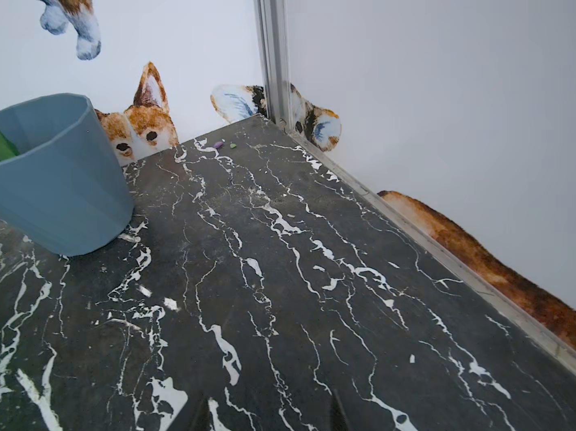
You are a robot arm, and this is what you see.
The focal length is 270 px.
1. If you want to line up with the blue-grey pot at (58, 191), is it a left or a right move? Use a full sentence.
To reach the blue-grey pot at (58, 191), the hand has to go left.
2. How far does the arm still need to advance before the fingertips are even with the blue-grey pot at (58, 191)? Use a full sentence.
The blue-grey pot at (58, 191) lies ahead of the gripper tips, along the gripper axis, by 17.8 centimeters.
